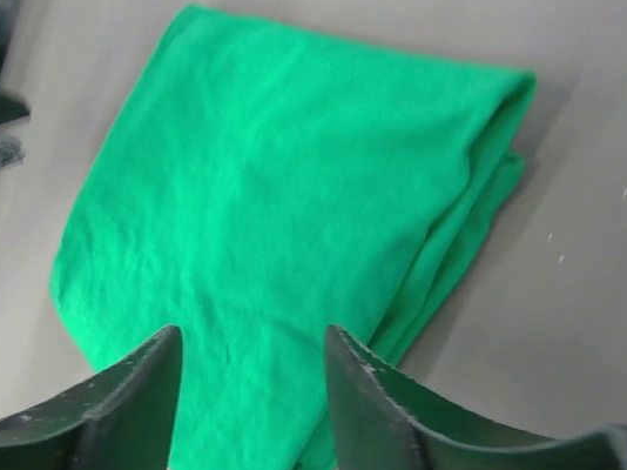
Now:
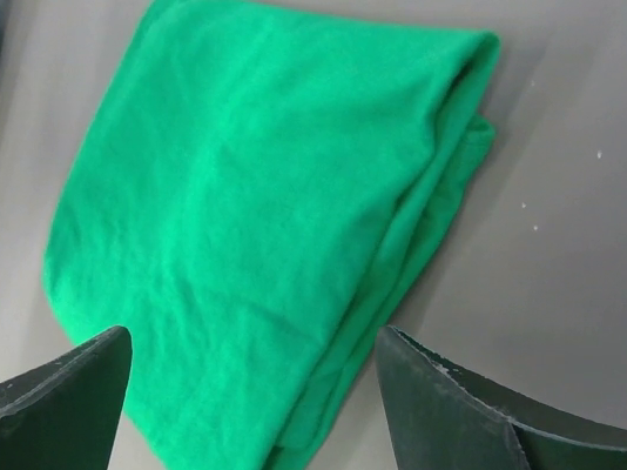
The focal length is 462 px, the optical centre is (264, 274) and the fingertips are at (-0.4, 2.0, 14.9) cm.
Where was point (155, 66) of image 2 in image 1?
[178, 79]
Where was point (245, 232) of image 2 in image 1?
[271, 248]
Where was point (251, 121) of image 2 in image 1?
[279, 140]
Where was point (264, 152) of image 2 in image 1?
[292, 171]
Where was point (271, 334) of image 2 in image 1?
[297, 352]
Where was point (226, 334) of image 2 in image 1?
[248, 349]
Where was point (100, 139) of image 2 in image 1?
[118, 148]
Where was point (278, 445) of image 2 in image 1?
[300, 462]
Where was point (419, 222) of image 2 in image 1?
[449, 248]
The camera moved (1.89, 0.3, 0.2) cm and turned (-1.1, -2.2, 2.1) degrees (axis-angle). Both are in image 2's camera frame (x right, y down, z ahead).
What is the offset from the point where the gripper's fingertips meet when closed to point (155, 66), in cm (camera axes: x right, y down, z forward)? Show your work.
Match in image 1: (178, 79)
Lens distortion: small
Without the rotation = (178, 79) rotated by (1.1, 2.2, -2.1) degrees = (188, 73)
Parallax in x = 188 - 155 = 33 px
Pixels from centre = 188 - 264 = -76 px
Depth = (focal length × move right - pixels from centre × move ahead) / parallax = (462 × 1.89 - (-76) × 0.2) / 33 = (873.18 - (-15.2)) / 33 = 888.38 / 33 = 26.9 cm
Right of the camera = (x - centre x) × depth / focal length = (155 - 264) × 26.9 / 462 = -6.3 cm
Down from the camera = (y - centre y) × depth / focal length = (66 - 274) × 26.9 / 462 = -12.1 cm
From the fingertips = (right, down, depth) - fingertips = (-6.3, -12.1, 26.9) - (-0.4, 2.0, 14.9) = (-5.9, -14.1, 12.0) cm
Would the fingertips close on that exact spot? no
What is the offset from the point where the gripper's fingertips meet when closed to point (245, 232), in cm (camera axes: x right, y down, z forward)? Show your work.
Match in image 1: (271, 248)
Lens distortion: small
Without the rotation = (271, 248) rotated by (1.1, 2.2, -2.1) degrees = (288, 238)
Parallax in x = 288 - 245 = 43 px
Pixels from centre = 288 - 264 = 24 px
Depth = (focal length × move right - pixels from centre × move ahead) / parallax = (462 × 1.89 - 24 × 0.2) / 43 = (873.18 - 4.8) / 43 = 868.38 / 43 = 20.2 cm
Right of the camera = (x - centre x) × depth / focal length = (245 - 264) × 20.2 / 462 = -0.8 cm
Down from the camera = (y - centre y) × depth / focal length = (232 - 274) × 20.2 / 462 = -1.8 cm
From the fingertips = (right, down, depth) - fingertips = (-0.8, -1.8, 20.2) - (-0.4, 2.0, 14.9) = (-0.4, -3.8, 5.3) cm
Would the fingertips close on that exact spot? no
